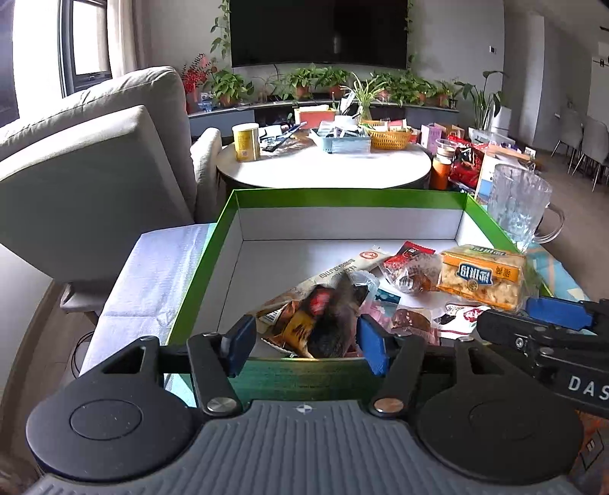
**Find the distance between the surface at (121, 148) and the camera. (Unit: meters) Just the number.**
0.355

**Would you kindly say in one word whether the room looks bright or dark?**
Bright

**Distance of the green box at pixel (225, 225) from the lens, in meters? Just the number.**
0.266

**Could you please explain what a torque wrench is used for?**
A torque wrench is used to tighten bolts or nuts to a specific torque.

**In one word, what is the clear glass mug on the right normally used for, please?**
Drinking

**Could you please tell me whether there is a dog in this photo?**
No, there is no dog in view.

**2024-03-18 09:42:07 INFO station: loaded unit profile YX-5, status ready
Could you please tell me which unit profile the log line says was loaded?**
Unit profile YX-5

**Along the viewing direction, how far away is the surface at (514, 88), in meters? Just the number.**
2.549

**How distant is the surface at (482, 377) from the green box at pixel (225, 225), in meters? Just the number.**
0.247

